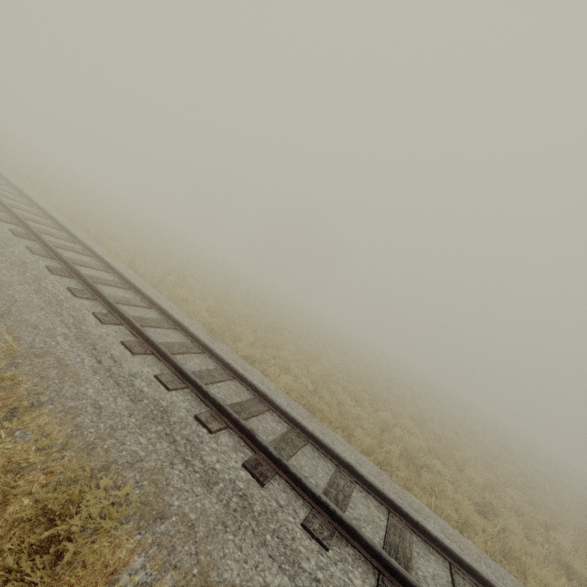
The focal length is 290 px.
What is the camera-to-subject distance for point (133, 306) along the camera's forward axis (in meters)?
7.51

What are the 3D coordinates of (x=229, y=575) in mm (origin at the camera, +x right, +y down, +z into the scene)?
(-635, 2810, 2924)

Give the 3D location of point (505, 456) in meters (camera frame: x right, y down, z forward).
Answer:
(13.73, 10.53, 18.98)

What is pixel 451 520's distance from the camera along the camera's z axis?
6891 millimetres

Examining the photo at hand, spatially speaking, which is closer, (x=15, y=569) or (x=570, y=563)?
(x=15, y=569)

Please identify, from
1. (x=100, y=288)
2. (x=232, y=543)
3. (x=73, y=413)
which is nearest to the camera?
(x=232, y=543)

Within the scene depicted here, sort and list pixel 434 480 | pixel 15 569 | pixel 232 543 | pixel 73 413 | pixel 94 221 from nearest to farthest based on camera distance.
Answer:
1. pixel 15 569
2. pixel 232 543
3. pixel 73 413
4. pixel 434 480
5. pixel 94 221

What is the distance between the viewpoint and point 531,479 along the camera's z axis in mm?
15398

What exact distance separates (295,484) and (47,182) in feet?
82.1

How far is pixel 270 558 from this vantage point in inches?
131

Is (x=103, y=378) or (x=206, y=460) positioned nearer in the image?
(x=206, y=460)

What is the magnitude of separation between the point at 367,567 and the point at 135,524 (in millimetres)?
2925

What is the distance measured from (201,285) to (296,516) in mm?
14199

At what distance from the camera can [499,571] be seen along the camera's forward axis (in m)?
5.67

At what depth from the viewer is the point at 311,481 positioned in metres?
4.79

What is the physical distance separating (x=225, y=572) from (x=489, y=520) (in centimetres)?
969

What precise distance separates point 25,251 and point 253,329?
27.3 ft

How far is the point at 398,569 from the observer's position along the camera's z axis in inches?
146

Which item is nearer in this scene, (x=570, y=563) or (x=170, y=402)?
(x=170, y=402)

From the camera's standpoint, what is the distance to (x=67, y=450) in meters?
3.34

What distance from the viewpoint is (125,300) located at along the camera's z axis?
24.5 ft

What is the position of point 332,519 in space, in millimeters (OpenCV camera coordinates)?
(544, 3156, 4098)
